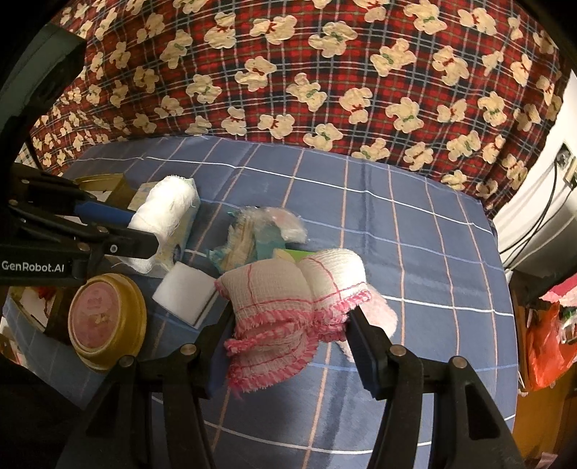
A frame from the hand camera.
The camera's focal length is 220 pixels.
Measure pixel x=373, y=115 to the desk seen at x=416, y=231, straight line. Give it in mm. ~228 millimeters
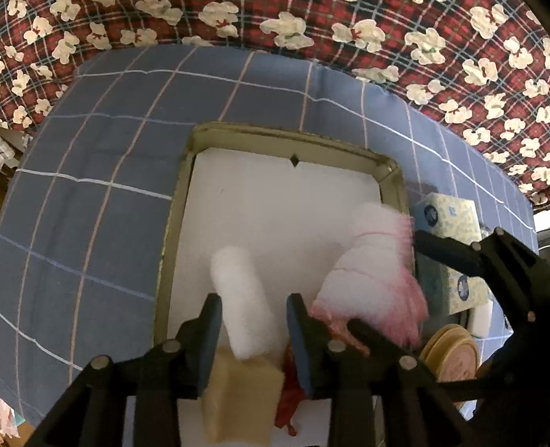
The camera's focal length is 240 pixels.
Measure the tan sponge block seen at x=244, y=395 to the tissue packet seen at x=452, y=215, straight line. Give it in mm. ~259 millimeters
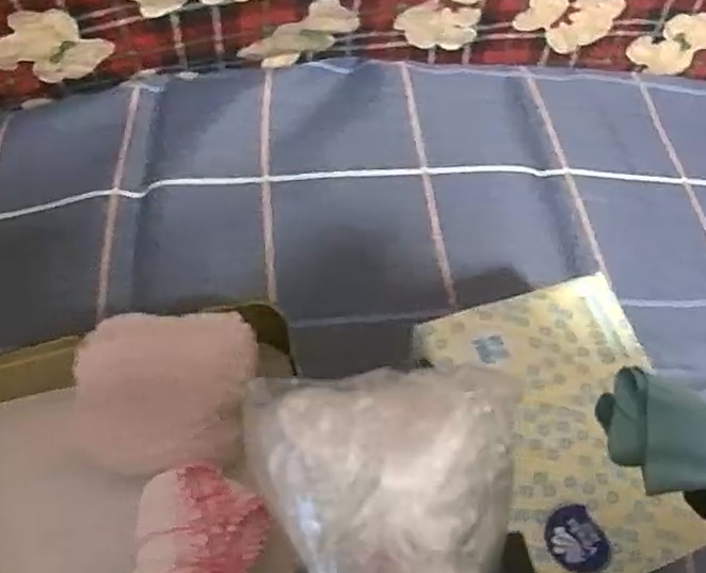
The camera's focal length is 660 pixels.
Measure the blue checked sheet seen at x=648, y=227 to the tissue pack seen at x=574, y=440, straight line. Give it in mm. ~190 millimeters
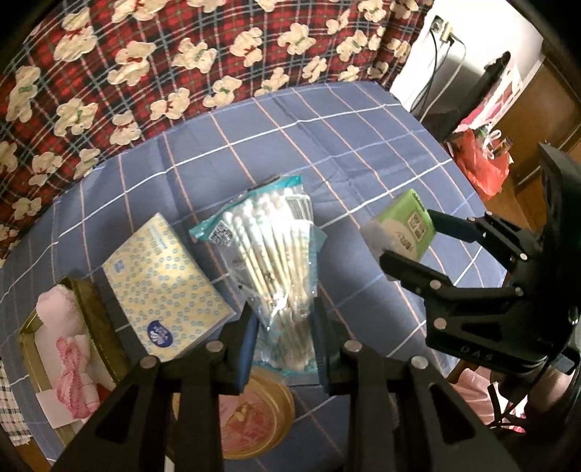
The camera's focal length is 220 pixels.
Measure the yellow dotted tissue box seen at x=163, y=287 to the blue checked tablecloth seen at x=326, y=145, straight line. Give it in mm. ~313 millimeters
